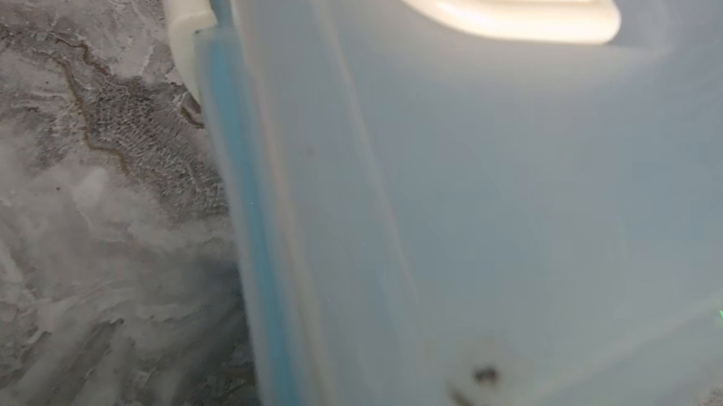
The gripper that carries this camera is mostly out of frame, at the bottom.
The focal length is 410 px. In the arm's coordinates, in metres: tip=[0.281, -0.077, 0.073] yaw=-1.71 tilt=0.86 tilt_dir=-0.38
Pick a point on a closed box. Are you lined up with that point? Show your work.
Closed box: at (572, 190)
Where the gripper would land, going straight down: (339, 363)
Offset right in the image ≈ 0.032 m
Offset up in the image ≈ 0.039 m
Image right, in the arm's axes = (cos(yaw), sin(yaw)) = (cos(-1.71), sin(-1.71)) = (-0.139, -0.990)
Image up, in the arm's axes = (-sin(yaw), cos(yaw)) = (0.990, -0.139)
Move = offset right × image right + offset up × image up = 0.032 × (-0.139, -0.990) + 0.039 × (0.990, -0.139) = (0.034, -0.037) m
Goal = tip + move = (0.281, -0.077) + (0.034, -0.037) = (0.315, -0.114) m
Length of the move = √(0.034² + (-0.037)²) = 0.050 m
Lined up (within 0.02 m)? 0.050 ≥ 0.02, so no
